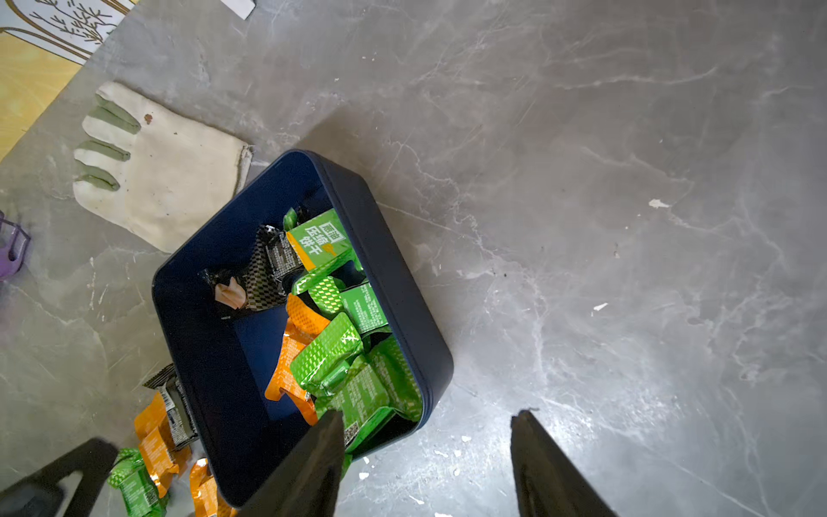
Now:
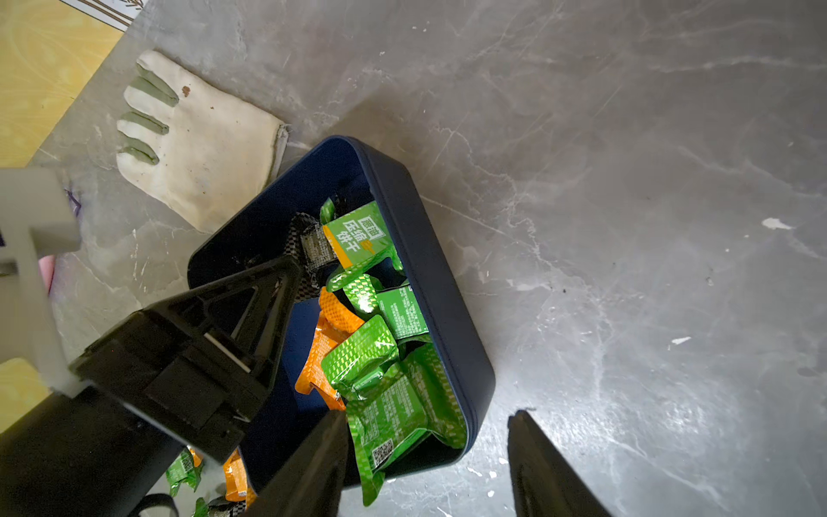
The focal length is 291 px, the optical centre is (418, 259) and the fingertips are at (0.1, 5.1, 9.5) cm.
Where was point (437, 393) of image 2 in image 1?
[399, 377]
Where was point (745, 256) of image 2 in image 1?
[640, 231]
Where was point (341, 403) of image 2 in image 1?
[311, 402]
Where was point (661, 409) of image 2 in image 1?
[592, 368]
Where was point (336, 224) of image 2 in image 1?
[299, 230]
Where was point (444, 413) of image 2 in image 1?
[405, 393]
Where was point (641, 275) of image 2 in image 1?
[564, 255]
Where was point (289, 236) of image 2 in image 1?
[255, 247]
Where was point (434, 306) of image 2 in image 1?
[391, 295]
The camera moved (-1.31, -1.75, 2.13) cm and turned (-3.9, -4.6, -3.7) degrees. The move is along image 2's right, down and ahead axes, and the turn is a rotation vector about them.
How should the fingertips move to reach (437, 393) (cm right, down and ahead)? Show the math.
Same point in image 1: (399, 377)
Lens distortion: small
Without the rotation = (399, 377) rotated by (3.9, 4.6, 3.7) degrees = (416, 354)
Disparity in y = 354 - 393 = -39 px
Pixels from centre = 354 - 259 = 95 px
Depth = (focal length * move down - pixels from centre * move ahead) / disparity = (291 * (-1.75) - 95 * 2.13) / (-39) = (-509.25 - 202.35) / (-39) = -711.6 / (-39) = 18.2 cm
Right of the camera ≈ 1.2 cm
Down from the camera ≈ 7.8 cm
From the fingertips = (right, down, depth) - fingertips = (1.2, 7.8, 18.2) - (0.1, 5.1, 9.5) = (1.1, 2.7, 8.7) cm
Would the fingertips close on that exact spot? no
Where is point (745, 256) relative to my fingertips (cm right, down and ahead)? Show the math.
Same point in image 1: (640, 231)
Lens distortion: small
Without the rotation = (640, 231) rotated by (3.9, 4.6, 3.7) degrees = (684, 225)
Disparity in x = 684 - 745 = -61 px
Pixels from centre = 684 - 418 = 266 px
Depth = (focal length * move right - pixels from centre * move ahead) / disparity = (291 * (-1.31) - 266 * 2.13) / (-61) = (-381.21 - 566.58) / (-61) = -947.79 / (-61) = 15.5 cm
Right of the camera = (x - centre x) * depth / focal length = (745 - 418) * 15.5 / 291 = 17.4 cm
Down from the camera = (y - centre y) * depth / focal length = (256 - 259) * 15.5 / 291 = -0.2 cm
From the fingertips = (right, down, depth) - fingertips = (17.4, -0.2, 15.5) - (0.1, 5.1, 9.5) = (17.3, -5.3, 6.0) cm
Would the fingertips close on that exact spot? no
